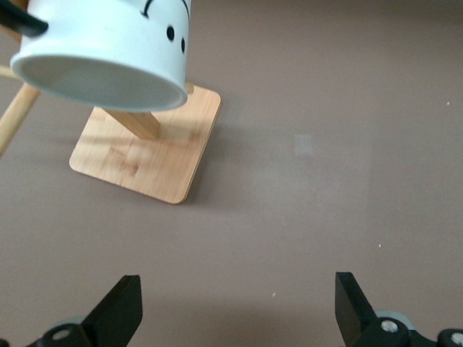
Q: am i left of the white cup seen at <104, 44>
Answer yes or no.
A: no
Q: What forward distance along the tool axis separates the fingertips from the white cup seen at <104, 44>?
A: 0.006 meters
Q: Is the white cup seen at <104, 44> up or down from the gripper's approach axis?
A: up
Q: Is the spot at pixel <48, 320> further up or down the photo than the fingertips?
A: down
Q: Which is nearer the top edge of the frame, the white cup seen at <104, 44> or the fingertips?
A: the white cup seen at <104, 44>
